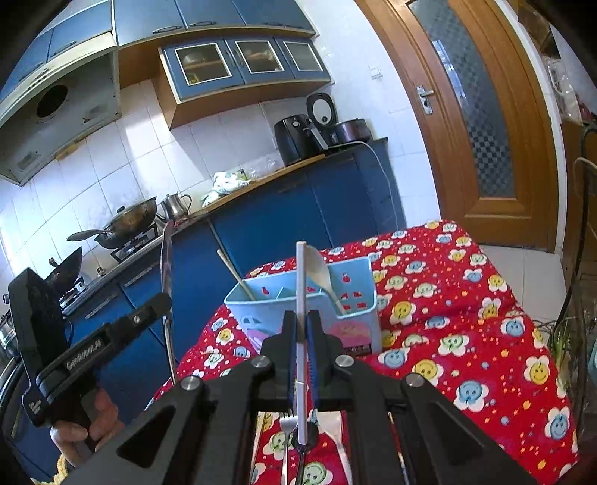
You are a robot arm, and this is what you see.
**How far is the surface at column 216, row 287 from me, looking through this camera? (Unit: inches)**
30.4

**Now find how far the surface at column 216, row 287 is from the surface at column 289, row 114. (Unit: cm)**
134.7

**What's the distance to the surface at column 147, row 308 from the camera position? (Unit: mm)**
159

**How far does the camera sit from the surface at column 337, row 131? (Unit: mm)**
1270

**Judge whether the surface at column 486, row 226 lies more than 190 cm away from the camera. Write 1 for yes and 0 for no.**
0

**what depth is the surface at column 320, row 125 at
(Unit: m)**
1.333

